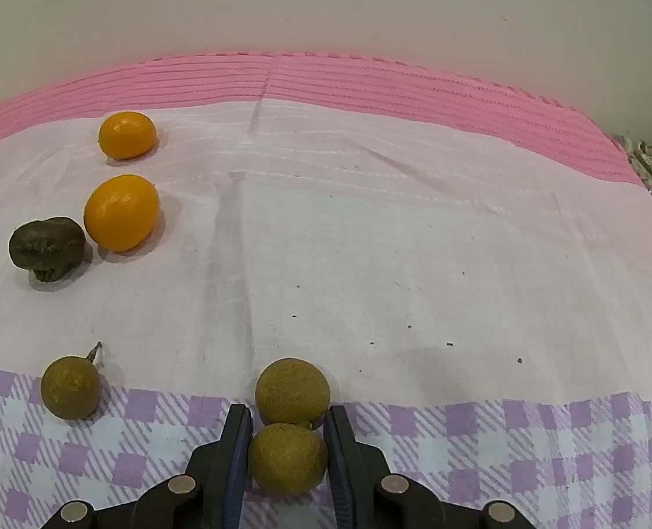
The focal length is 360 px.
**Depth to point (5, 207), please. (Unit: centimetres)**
It's about 18.2 centimetres away.

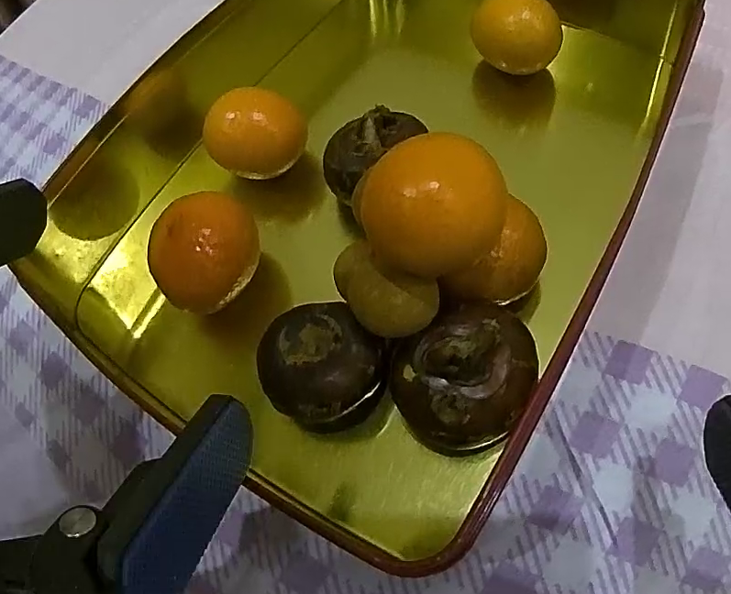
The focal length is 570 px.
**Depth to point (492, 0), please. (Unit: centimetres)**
It's about 20.7 centimetres away.

